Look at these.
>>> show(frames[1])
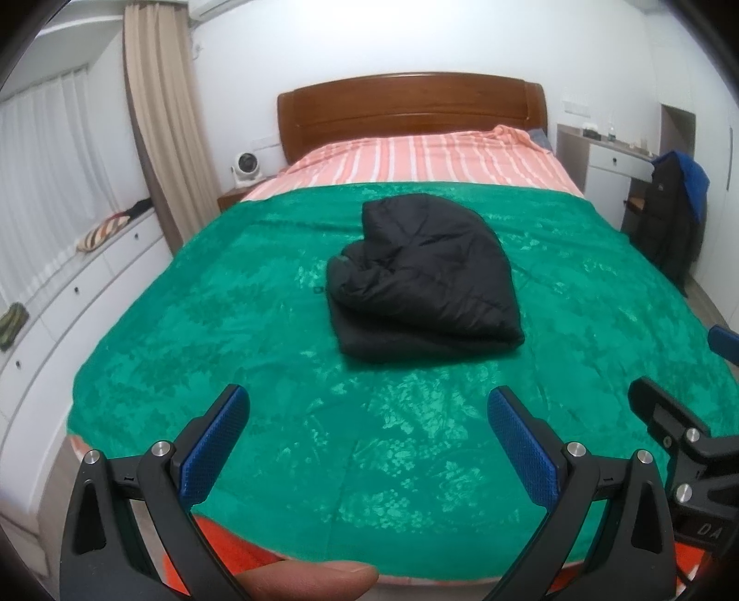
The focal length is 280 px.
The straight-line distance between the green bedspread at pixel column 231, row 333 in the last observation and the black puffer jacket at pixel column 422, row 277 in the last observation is 38.2 centimetres.
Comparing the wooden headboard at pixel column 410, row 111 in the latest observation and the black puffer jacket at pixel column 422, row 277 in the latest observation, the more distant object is the wooden headboard.
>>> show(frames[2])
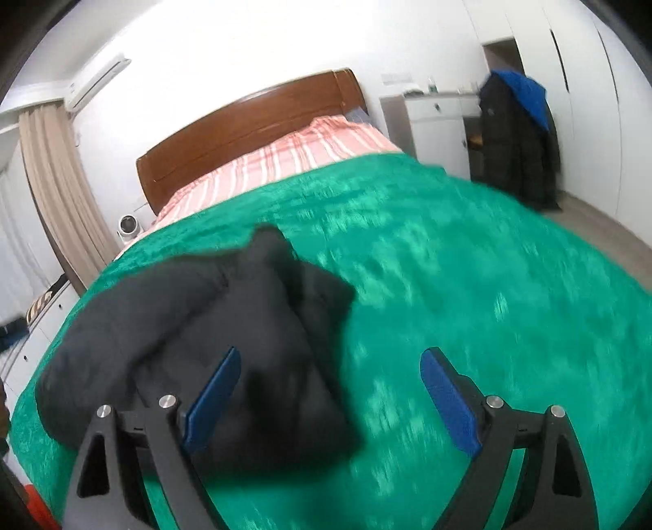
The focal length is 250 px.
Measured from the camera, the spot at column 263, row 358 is 13.8 centimetres away.
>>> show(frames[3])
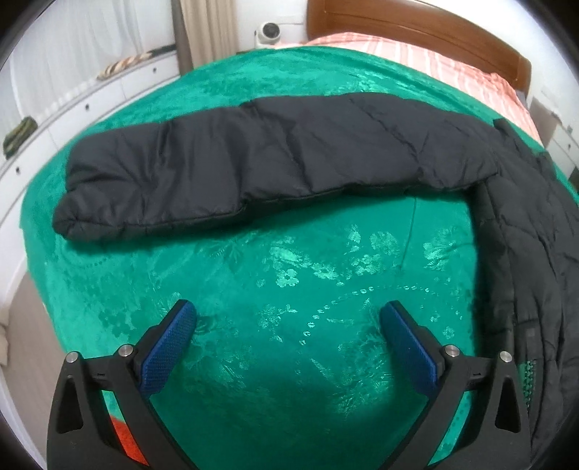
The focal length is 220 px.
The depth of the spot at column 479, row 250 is 11.8 centimetres.
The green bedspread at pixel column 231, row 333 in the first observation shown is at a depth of 52.1 centimetres.
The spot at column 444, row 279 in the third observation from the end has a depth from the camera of 41.5 centimetres.
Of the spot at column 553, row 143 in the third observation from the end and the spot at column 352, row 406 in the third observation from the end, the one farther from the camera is the spot at column 553, row 143 in the third observation from the end.
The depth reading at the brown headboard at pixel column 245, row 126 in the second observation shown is 146.7 centimetres.
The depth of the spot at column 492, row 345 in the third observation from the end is 39.5 centimetres.
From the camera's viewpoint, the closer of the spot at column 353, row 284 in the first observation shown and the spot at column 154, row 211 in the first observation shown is the spot at column 353, row 284 in the first observation shown.
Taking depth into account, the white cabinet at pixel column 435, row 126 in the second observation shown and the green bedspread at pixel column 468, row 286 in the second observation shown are 149.8 centimetres apart.
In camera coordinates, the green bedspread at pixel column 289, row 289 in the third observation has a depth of 10.9 centimetres.
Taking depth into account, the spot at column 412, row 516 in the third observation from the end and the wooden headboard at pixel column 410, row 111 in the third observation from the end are 191.3 centimetres apart.
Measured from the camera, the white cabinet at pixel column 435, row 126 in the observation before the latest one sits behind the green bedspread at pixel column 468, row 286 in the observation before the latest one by 103.4 centimetres.
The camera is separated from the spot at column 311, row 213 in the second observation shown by 52.3 centimetres.
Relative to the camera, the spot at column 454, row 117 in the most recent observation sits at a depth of 19.0 centimetres.
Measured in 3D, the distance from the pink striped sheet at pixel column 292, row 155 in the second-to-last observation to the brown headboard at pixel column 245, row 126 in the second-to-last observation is 53.1 centimetres.
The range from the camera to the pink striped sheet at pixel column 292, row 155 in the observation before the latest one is 132.2 centimetres.
